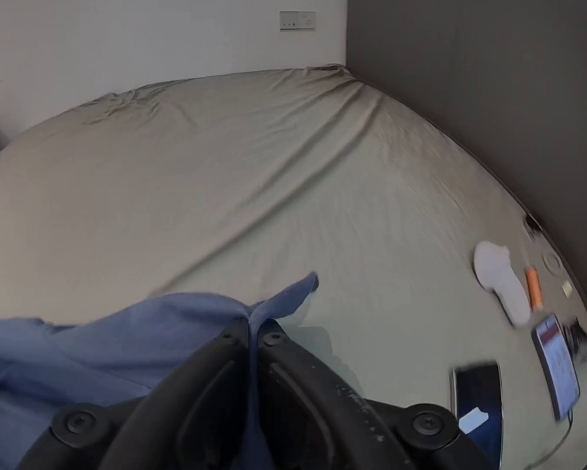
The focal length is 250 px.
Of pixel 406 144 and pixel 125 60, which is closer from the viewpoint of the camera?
pixel 406 144

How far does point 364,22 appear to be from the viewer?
2.472 feet

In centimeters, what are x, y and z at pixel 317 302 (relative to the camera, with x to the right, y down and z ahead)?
(2.9, 7.7, 27.7)

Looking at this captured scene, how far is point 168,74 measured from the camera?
92.8 centimetres

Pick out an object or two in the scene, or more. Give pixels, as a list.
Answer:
- orange tube (533, 287)
- tablet (557, 367)
- white cloth (499, 282)

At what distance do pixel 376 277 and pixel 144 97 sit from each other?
1073mm

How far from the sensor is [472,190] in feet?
1.398

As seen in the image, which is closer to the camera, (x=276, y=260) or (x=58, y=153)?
(x=276, y=260)

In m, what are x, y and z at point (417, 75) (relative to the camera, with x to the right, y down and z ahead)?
(0.409, -0.481, 0.607)

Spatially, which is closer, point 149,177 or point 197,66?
point 149,177

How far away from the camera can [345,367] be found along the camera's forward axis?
22.9cm

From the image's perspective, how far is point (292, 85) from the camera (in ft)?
2.683

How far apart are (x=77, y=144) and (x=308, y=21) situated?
113.7 cm

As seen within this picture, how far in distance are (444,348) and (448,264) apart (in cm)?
12.4

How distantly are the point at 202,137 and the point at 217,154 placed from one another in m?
0.101

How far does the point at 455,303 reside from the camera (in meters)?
0.273

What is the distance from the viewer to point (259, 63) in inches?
39.76

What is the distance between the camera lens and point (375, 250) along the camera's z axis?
32.8 cm
